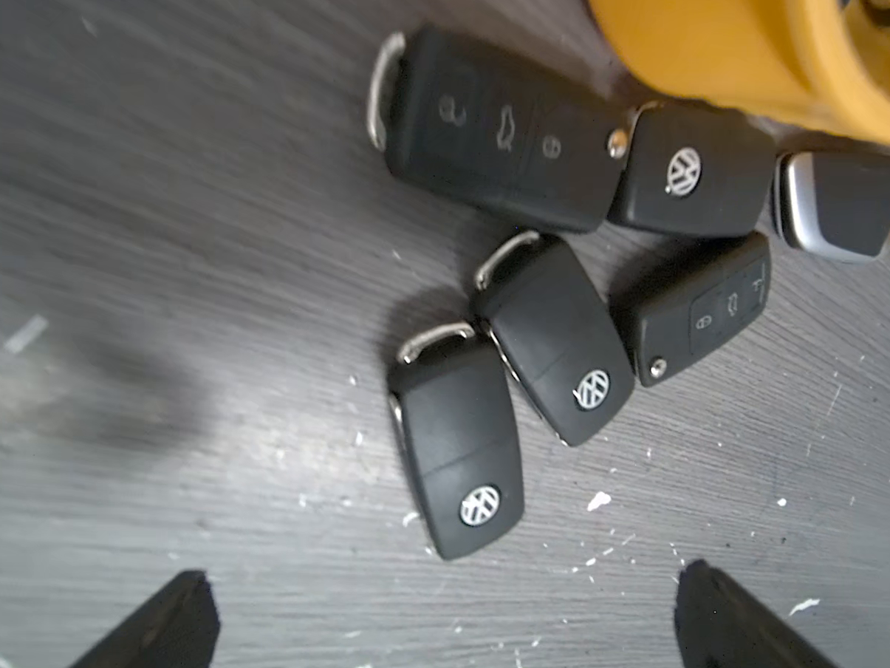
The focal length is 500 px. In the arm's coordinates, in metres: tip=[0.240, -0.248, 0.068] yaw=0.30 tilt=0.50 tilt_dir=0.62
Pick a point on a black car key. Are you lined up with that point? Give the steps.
Black car key: pixel (538, 306)
Where the gripper would land: (351, 454)
Error right in the image ≈ 0.051 m
Error up in the image ≈ 0.039 m
Image right, in the arm's axes = (cos(yaw), sin(yaw)) = (cos(0.30), sin(0.30)) = (0.955, 0.296)
Image up, in the arm's axes = (-sin(yaw), cos(yaw)) = (-0.296, 0.955)
Move = error right × image right + error up × image up = 0.051 × (0.955, 0.296) + 0.039 × (-0.296, 0.955) = (0.037, 0.052) m
New position = tip + move = (0.240, -0.248) + (0.037, 0.052) = (0.277, -0.196) m
Length of the move = √(0.037² + 0.052²) = 0.064 m
Lined up (within 0.02 m)? 0.064 ≥ 0.02, so no
